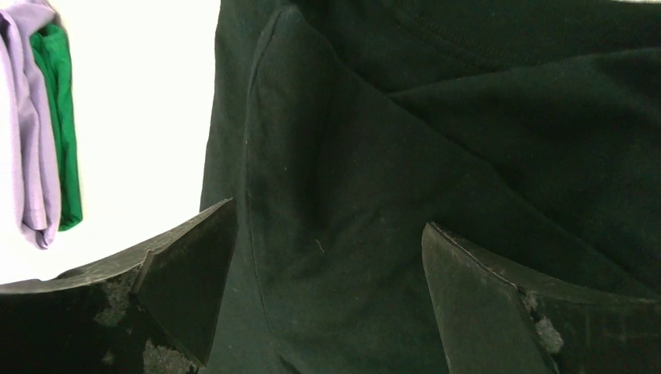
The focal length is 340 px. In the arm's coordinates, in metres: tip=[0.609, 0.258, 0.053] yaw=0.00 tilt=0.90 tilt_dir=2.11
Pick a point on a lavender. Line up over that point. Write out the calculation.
Lavender: at (27, 117)
Going straight down, the gripper lands at: (352, 216)
Gap right in the picture ≈ -0.310 m
Gap up in the picture ≈ 0.057 m
Picture right, in the arm's axes = (cos(yaw), sin(yaw)) = (cos(0.00), sin(0.00)) = (1.000, 0.000)
Picture up, in the arm's axes = (-sin(yaw), cos(yaw)) = (0.000, 1.000)
Move = gap right × picture right + gap up × picture up = -0.310 × (1.000, 0.000) + 0.057 × (0.000, 1.000) = (-0.310, 0.057) m
Goal = tip + move = (0.609, 0.258) + (-0.310, 0.057) = (0.299, 0.315) m
Length of the move = √((-0.310)² + 0.057²) = 0.315 m
Already lined up (within 0.02 m)? 0.315 ≥ 0.02, so no
